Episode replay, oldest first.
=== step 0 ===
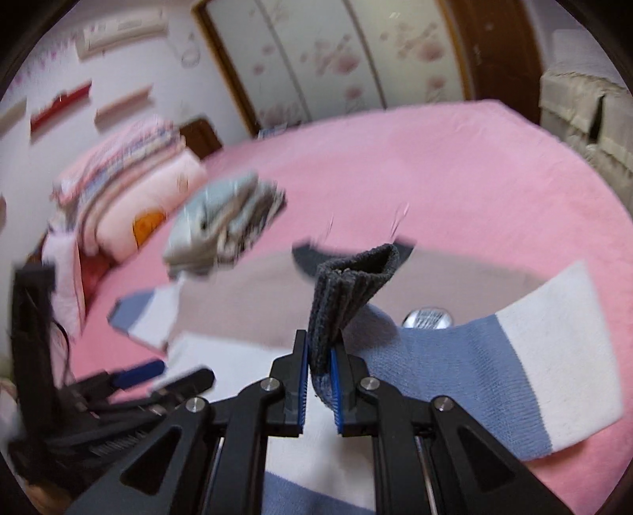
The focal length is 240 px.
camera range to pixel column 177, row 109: 1424 mm
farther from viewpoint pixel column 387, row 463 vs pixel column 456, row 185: Pixel column 456, row 185
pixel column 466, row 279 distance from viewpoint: 234 mm
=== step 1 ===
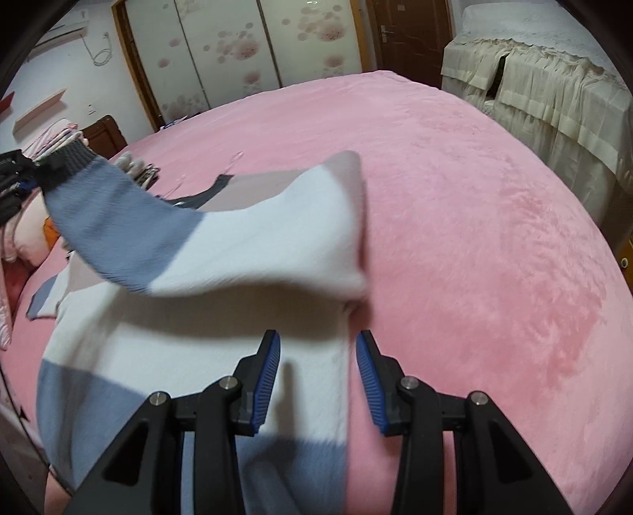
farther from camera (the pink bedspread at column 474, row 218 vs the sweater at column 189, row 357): The pink bedspread
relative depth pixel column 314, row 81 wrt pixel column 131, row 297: 812 mm
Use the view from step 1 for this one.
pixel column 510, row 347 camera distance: 115 mm
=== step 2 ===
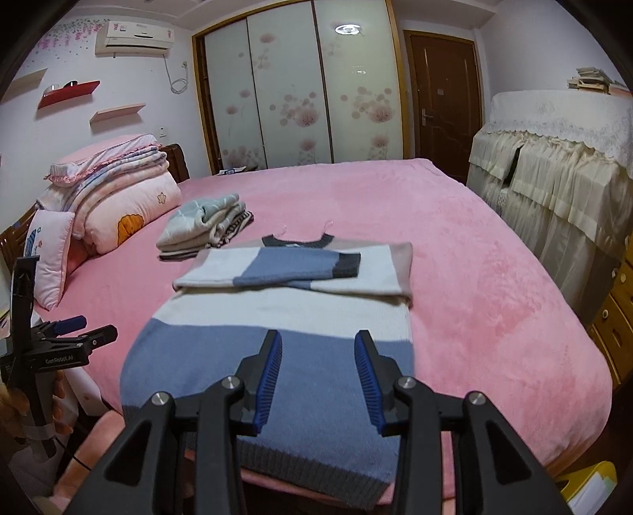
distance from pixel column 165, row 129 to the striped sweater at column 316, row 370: 2472 mm
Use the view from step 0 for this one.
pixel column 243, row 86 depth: 1859 mm
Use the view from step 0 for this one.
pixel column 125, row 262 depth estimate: 761 mm
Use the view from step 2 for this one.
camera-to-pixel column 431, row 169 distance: 1174 mm
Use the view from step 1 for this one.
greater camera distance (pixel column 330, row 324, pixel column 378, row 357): Pixel column 330, row 324
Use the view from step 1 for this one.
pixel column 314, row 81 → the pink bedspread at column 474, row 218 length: 1305 mm
